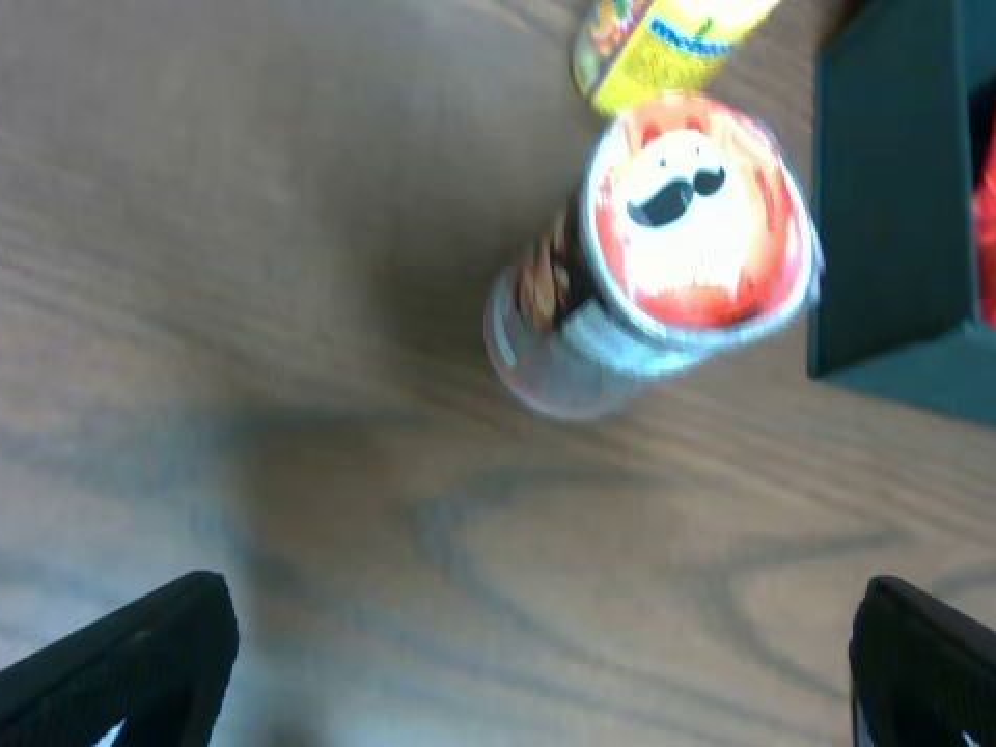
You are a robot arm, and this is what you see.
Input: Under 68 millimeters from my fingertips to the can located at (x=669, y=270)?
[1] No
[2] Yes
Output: [1] No
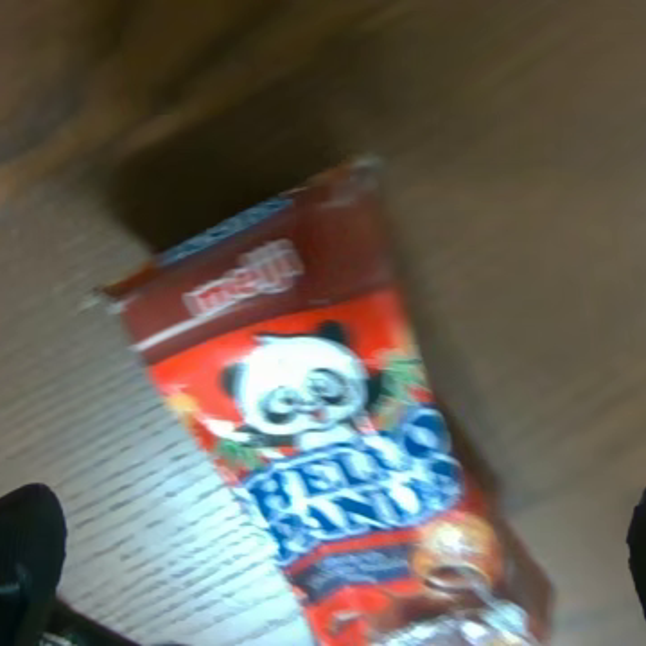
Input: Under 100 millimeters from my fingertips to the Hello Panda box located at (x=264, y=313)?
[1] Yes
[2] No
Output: [1] Yes
